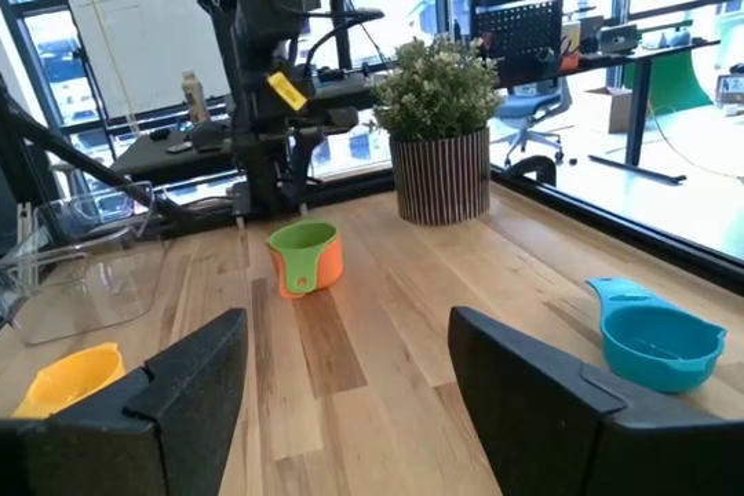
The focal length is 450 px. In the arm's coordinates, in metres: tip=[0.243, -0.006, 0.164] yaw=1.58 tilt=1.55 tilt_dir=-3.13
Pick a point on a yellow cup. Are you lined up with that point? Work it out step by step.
Yellow cup: at (84, 372)
Going straight down, the gripper lands: below the image
Error right in the image ≈ -0.233 m
Error up in the image ≈ 0.220 m
Image right, in the arm's axes = (cos(yaw), sin(yaw)) = (cos(1.58), sin(1.58)) = (-0.009, 1.000)
Image up, in the arm's axes = (-sin(yaw), cos(yaw)) = (-1.000, -0.009)
Move = error right × image right + error up × image up = -0.233 × (-0.009, 1.000) + 0.220 × (-1.000, -0.009) = (-0.218, -0.235) m
New position = tip + move = (0.243, -0.006) + (-0.218, -0.235) = (0.025, -0.241) m
Length of the move = √((-0.218)² + (-0.235)²) = 0.321 m
Lined up (within 0.02 m)? 0.321 ≥ 0.02, so no
